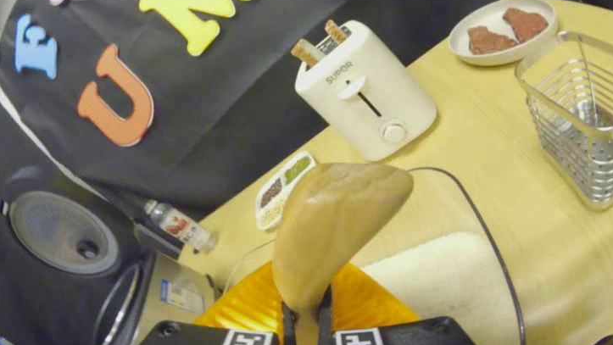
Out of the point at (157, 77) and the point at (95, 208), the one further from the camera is the point at (157, 77).
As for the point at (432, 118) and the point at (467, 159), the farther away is the point at (432, 118).
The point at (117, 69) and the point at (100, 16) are 8.9 inches apart.
